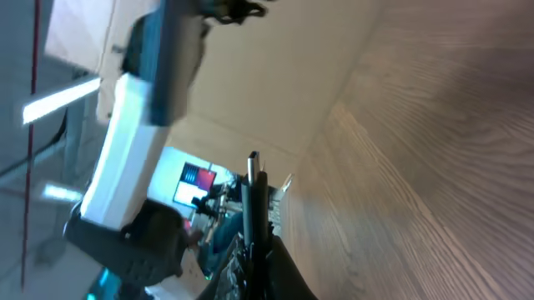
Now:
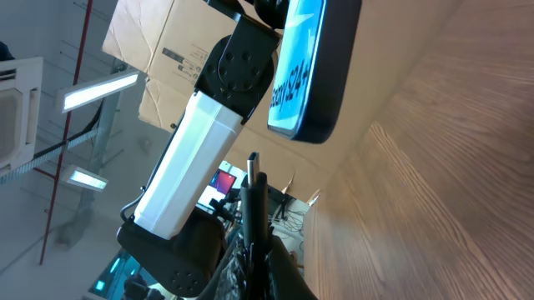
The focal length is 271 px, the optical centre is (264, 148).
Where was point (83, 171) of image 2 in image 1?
[54, 183]
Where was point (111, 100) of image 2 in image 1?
[76, 108]
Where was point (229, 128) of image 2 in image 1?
moved
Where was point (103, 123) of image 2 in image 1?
[70, 133]
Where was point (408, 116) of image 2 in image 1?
[365, 91]
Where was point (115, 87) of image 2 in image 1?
[78, 93]
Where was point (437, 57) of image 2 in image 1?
[387, 30]
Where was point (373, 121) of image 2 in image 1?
[335, 100]
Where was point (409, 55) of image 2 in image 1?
[362, 31]
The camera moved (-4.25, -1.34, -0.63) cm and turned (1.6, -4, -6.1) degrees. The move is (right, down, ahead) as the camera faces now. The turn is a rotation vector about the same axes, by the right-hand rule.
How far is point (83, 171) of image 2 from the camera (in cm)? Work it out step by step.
Match in image 1: (54, 183)
Lens distortion: small
With the camera's turn undone = (54, 183) rotated by (-1.6, 4, 6.1) degrees = (79, 168)
Shift in x = 79 - 83 = -4 px, too small to triangulate
Depth ≈ 370.1 cm
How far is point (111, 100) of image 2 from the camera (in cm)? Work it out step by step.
Match in image 1: (76, 108)
Lens distortion: small
With the camera's turn undone = (76, 108) rotated by (-1.6, 4, 6.1) degrees = (108, 99)
Shift in x = 108 - 111 = -3 px, too small to triangulate
Depth ≈ 439.3 cm
